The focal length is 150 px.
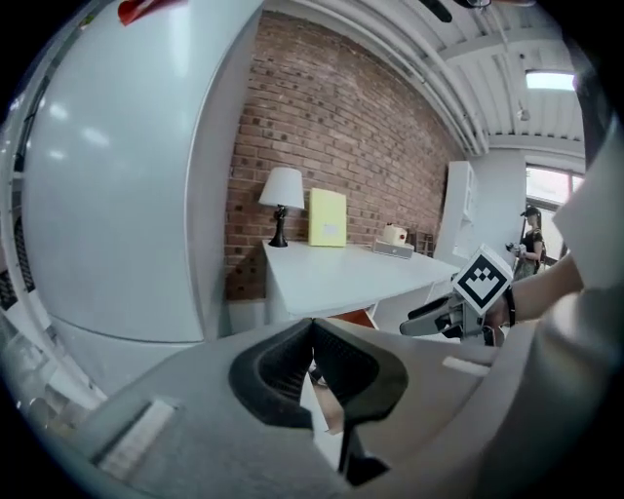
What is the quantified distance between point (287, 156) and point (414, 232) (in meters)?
1.27

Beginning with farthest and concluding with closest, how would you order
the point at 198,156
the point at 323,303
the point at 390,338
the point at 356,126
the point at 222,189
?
1. the point at 356,126
2. the point at 222,189
3. the point at 323,303
4. the point at 198,156
5. the point at 390,338

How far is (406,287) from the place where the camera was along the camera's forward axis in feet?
1.45

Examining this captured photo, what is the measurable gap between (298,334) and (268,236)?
759mm

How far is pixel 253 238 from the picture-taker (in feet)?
2.53

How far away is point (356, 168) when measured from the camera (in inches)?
35.04

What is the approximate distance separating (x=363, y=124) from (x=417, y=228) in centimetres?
115.4

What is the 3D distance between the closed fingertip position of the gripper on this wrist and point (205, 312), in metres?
0.29

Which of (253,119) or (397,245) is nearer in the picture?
(253,119)

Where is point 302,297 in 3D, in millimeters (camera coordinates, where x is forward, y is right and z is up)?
(318, -20, -111)

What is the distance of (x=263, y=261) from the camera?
0.83 m

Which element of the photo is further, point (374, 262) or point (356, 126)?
point (356, 126)

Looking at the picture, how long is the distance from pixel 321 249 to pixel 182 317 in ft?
2.08

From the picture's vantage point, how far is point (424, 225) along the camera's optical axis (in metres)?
1.42

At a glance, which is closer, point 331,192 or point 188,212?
point 188,212

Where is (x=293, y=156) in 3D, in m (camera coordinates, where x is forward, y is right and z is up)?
(0.725, -0.096, 0.504)

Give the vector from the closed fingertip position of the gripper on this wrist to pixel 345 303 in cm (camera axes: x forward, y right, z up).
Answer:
(21.6, 7.1, -7.6)

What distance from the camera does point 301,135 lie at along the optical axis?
2.312 feet

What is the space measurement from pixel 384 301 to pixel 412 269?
468 mm

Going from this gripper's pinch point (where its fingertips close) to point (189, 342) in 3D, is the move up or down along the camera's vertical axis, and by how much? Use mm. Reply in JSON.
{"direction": "down", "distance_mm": 118}

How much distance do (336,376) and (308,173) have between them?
872mm

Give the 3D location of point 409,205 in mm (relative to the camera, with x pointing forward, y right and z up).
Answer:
(1208, 915, 407)

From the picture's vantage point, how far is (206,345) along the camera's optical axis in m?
0.06

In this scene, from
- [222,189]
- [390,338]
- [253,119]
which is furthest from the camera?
[253,119]

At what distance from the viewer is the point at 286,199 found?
0.58 meters

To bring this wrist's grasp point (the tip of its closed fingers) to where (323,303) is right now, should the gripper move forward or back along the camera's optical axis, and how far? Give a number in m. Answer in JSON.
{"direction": "forward", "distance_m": 0.199}

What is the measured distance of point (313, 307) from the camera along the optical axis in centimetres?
29.2
